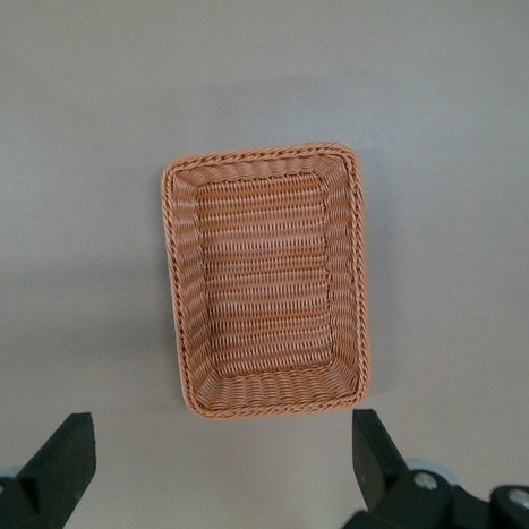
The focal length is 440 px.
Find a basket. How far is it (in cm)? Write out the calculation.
Position in the image: (264, 223)
Endpoints: (257, 149), (282, 412)
Size in the image = sqrt((282 - 257)^2 + (412 - 149)^2) = 264 px
True size ≈ 33.9 cm
Distance from the camera = focal length * true size / size in the image = 440 * 33.9 / 264 = 56.5 cm
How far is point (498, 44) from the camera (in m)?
0.556
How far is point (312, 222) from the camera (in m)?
0.590
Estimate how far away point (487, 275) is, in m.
0.599
